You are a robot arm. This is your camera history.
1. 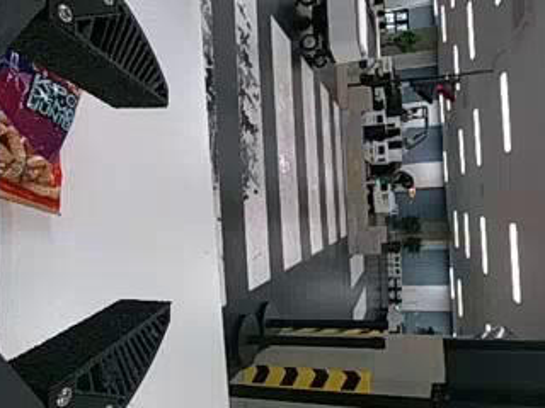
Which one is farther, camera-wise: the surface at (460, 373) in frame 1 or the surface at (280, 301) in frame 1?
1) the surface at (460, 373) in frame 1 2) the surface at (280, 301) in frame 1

2)

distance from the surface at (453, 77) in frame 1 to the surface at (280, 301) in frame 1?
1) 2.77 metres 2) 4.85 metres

2)

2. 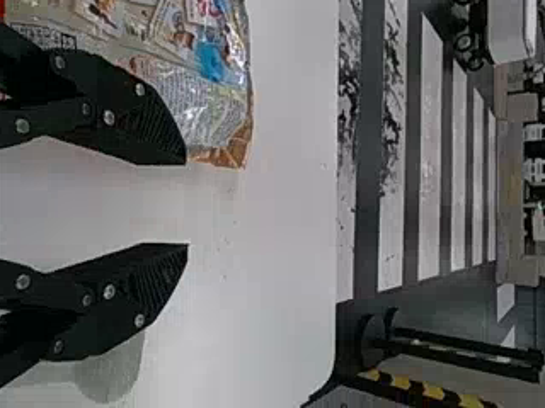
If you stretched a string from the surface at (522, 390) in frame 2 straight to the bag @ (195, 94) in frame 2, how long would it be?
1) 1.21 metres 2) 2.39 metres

2)

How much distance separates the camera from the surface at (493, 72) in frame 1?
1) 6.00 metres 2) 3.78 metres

1)

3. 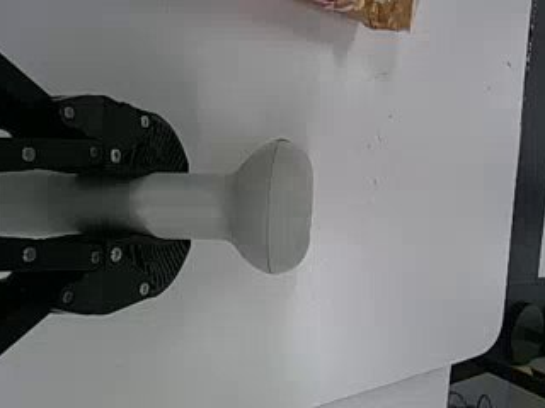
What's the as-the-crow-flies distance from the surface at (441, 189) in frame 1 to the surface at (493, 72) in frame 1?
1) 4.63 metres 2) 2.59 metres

1)

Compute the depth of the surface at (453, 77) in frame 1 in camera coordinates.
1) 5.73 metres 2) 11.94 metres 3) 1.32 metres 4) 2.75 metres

1)

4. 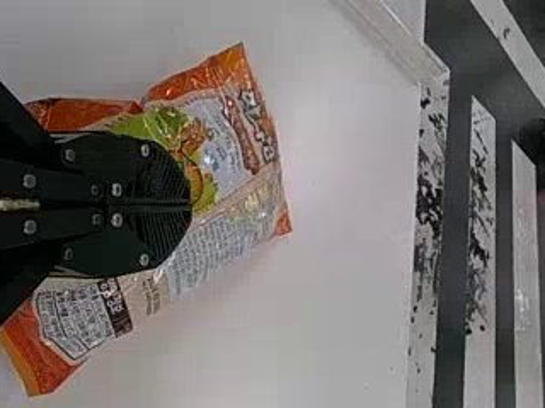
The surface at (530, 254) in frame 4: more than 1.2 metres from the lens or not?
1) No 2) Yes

2)

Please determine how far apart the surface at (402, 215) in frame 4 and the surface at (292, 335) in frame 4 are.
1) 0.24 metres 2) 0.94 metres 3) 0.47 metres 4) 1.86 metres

1)

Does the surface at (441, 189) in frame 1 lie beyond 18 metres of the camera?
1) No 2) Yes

1)

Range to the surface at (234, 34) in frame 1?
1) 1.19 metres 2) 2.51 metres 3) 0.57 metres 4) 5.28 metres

2)

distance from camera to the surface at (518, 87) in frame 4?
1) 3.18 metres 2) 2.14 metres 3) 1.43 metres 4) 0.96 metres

1)

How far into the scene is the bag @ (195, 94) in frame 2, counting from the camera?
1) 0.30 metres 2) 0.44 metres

1)

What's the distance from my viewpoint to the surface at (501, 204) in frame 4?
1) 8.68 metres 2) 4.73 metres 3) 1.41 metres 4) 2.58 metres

4)

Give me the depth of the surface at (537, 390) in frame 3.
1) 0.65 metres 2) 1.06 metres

2)

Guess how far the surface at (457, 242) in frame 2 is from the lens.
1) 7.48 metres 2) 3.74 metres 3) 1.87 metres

2)

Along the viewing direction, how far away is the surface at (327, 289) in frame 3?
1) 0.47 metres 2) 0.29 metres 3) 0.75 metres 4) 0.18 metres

2)

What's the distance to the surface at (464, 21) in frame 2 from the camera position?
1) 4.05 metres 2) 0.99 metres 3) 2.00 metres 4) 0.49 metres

1)

